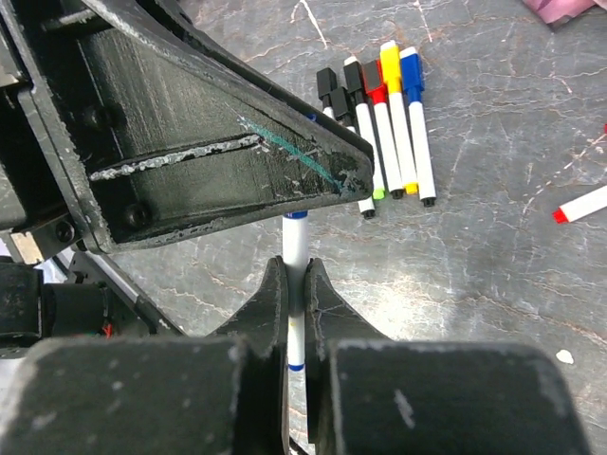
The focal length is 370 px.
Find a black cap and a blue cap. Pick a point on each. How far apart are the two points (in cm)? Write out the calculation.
Black cap: at (325, 76), depth ≈ 29.0 cm
Blue cap: at (412, 70), depth ≈ 25.0 cm
Difference across the image ≈ 5.8 cm
Depth difference = 29.0 - 25.0 = 4.0 cm
Straight-line distance = sqrt(difference across the image^2 + depth difference^2) = sqrt(5.8^2 + 4.0^2) = 7.0 cm
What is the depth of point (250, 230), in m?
0.327
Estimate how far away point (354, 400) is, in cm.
3.2
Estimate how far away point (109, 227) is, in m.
0.106
